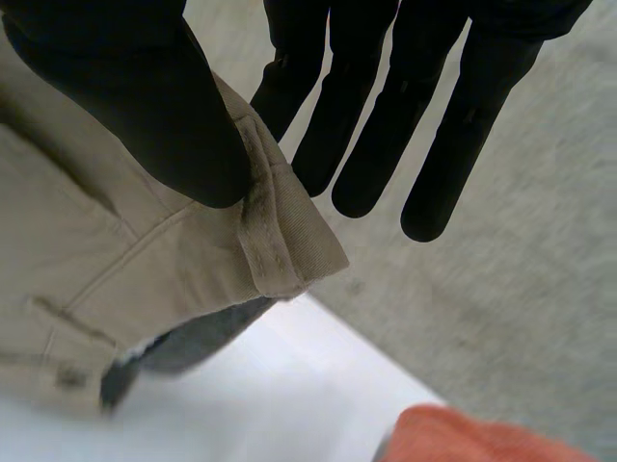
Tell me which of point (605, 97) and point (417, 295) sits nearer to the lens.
Point (605, 97)
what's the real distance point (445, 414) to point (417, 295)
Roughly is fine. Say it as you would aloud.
Twenty-six centimetres
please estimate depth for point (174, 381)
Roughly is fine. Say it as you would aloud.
Forty-two centimetres
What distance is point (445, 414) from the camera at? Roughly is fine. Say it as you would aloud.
Forty-one centimetres
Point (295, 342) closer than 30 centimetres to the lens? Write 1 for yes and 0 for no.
0
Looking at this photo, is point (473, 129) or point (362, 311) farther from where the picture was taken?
Point (362, 311)
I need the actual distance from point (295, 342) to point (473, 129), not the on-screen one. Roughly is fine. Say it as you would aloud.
Fifty-one centimetres
